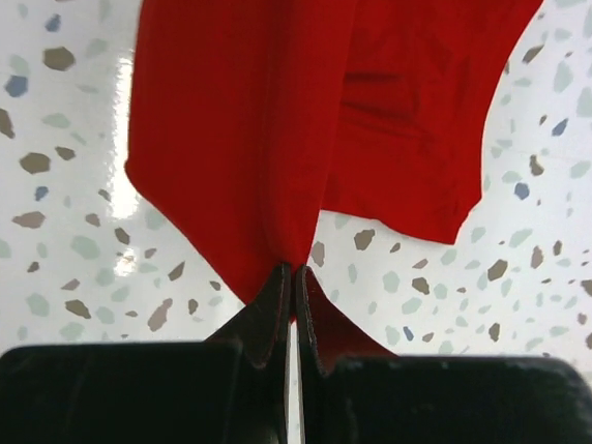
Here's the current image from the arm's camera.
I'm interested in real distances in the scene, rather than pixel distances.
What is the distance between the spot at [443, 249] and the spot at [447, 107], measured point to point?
Approximately 11.6 centimetres
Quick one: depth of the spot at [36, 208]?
Approximately 28.3 centimetres
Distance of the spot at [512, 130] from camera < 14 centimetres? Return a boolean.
False
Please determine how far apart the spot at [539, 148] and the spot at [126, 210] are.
Approximately 32.6 centimetres
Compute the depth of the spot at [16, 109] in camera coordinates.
Approximately 26.5 centimetres
